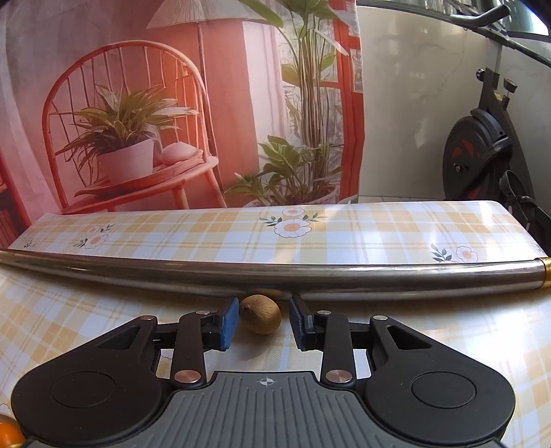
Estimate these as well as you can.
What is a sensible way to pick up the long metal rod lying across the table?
Grip it near its middle

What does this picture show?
Black gripper fingers are around a small brown round object in front of a long metal rod on a checked, flower-patterned surface, with a red chair, plants and an exercise bike in the background.

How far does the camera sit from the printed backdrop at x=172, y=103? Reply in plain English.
It's about 49.1 cm away.

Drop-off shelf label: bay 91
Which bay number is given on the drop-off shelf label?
The label gives bay 91.

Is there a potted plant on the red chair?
Yes, a potted plant sits on the red chair.

